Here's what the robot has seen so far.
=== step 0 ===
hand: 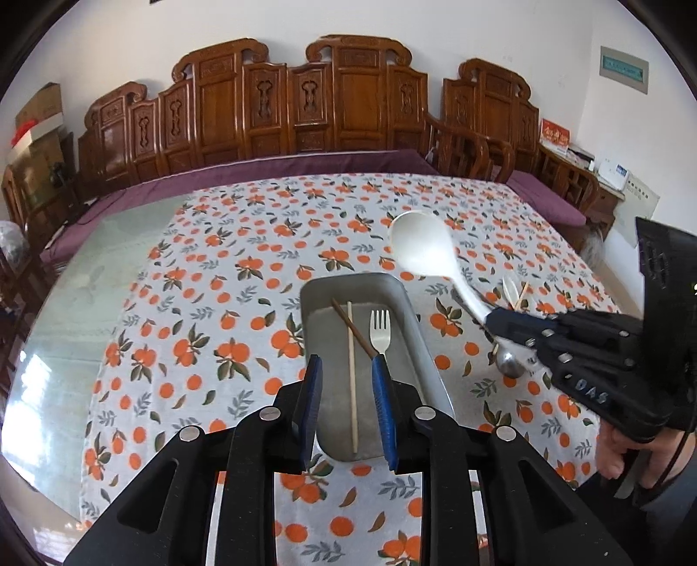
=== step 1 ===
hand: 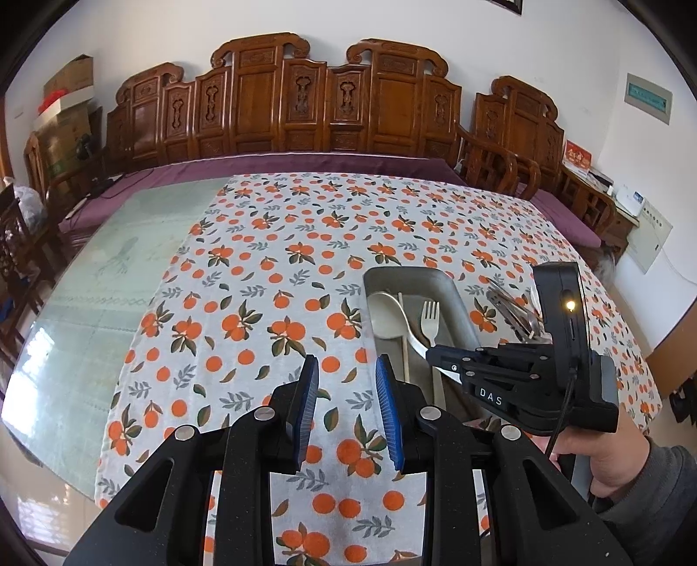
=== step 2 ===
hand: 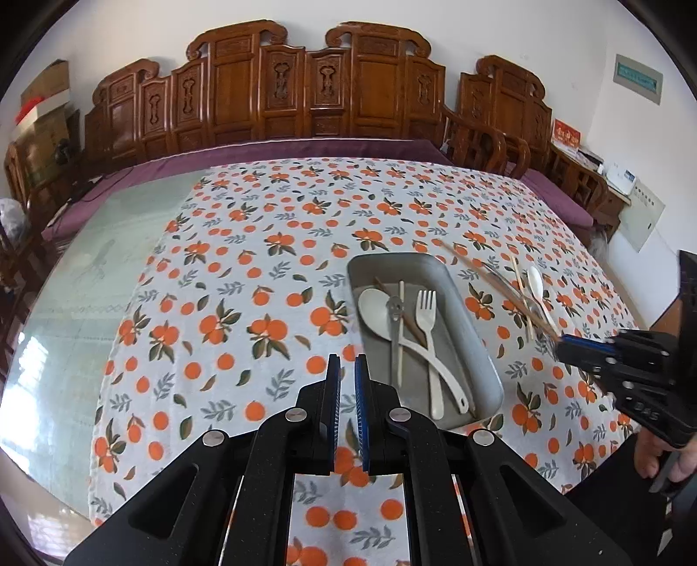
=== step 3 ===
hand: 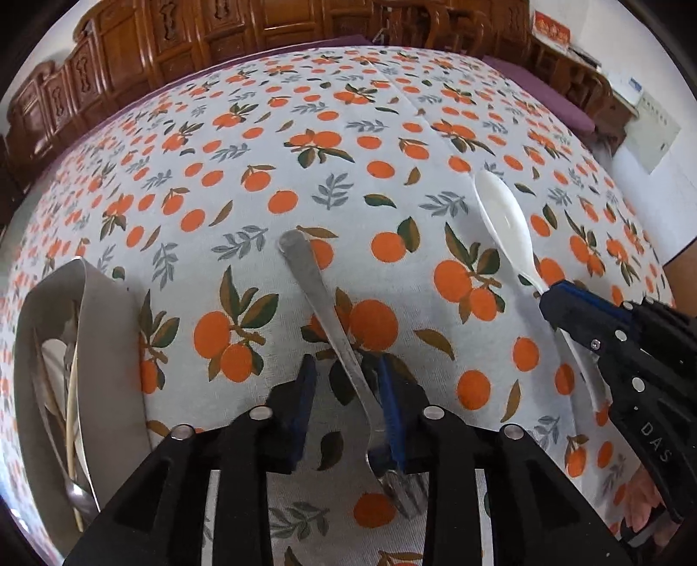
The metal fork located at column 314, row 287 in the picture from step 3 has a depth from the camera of 15 cm.
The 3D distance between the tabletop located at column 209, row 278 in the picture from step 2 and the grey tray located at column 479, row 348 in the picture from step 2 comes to 35 cm.
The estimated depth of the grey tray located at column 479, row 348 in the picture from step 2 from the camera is 25 cm.
